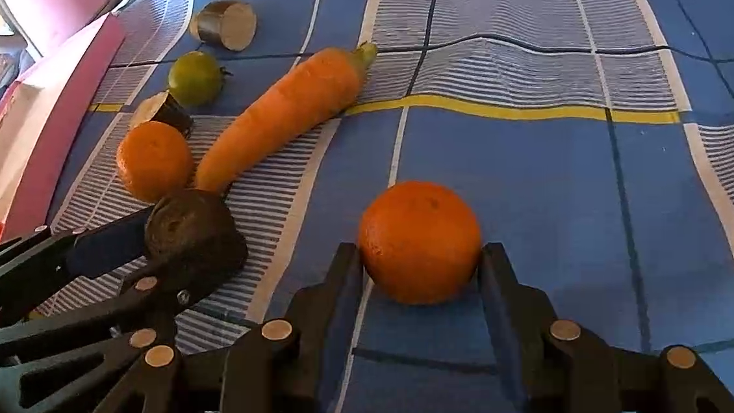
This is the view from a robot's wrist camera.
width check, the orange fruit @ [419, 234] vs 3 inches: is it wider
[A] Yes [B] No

[B]

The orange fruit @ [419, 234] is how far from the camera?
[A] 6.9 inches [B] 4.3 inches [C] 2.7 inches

[B]

